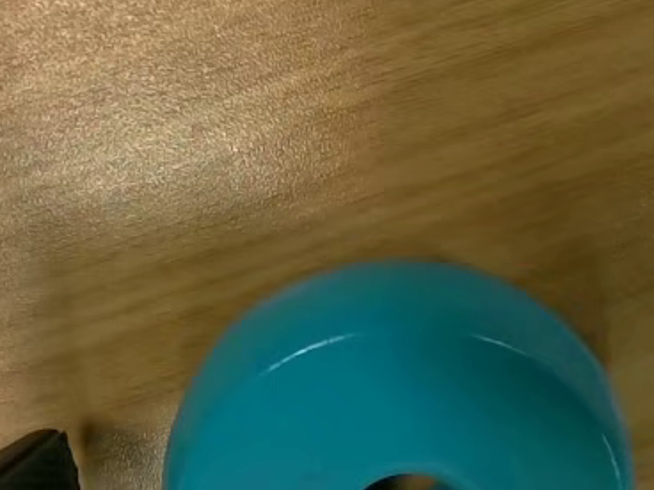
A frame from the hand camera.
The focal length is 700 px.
camera-to-spot at pixel 278,103 distance - 3.6 inches
the spot at pixel 171,158 z-depth - 3.7 inches
the spot at pixel 224,221 camera range - 3.8 inches
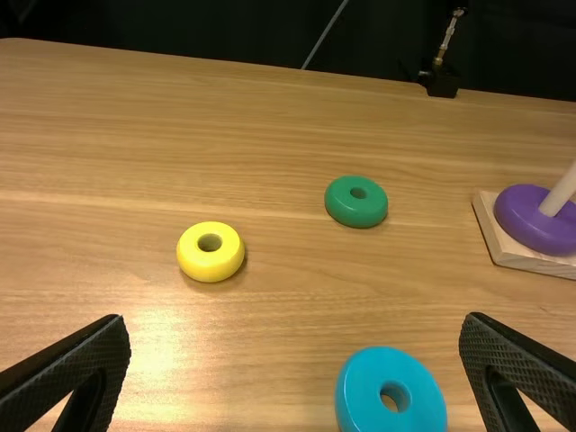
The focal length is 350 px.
camera-to-spot at pixel 450,416 distance - 8.0 inches
the spot at pixel 90,333 z-depth - 2.9 inches
the spot at pixel 98,281 camera range - 9.5 inches
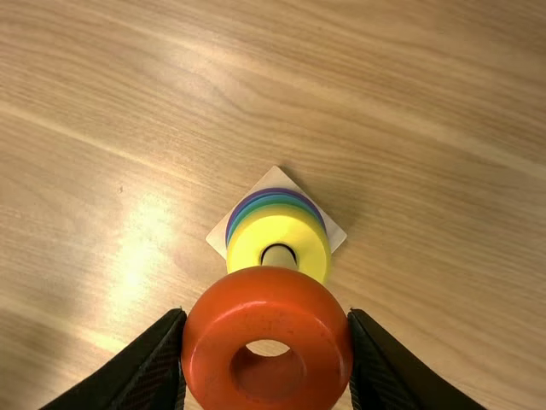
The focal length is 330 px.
camera-to-spot at pixel 31,365 distance - 11.7 inches
the spot at pixel 374,14 z-depth - 11.1 inches
the spot at pixel 395,107 camera range - 11.1 inches
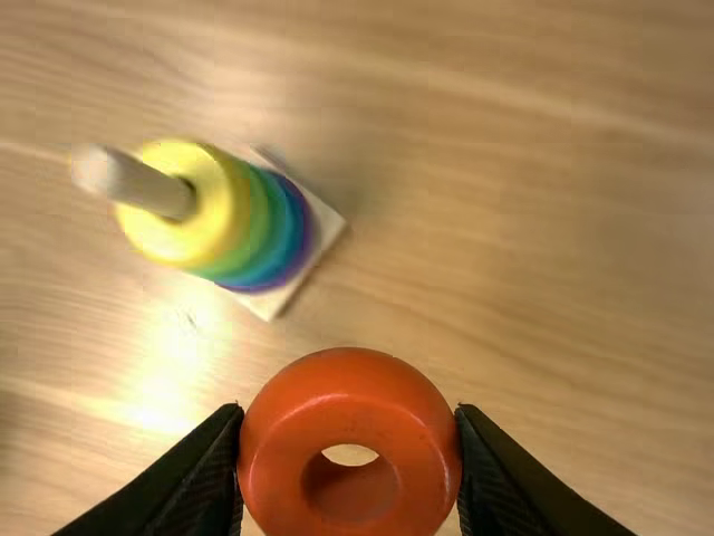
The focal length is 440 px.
camera-to-spot at pixel 599,383 distance - 11.4 inches
the spot at pixel 196,144 z-depth - 6.3 inches
the spot at pixel 227,236 camera range - 6.6 inches
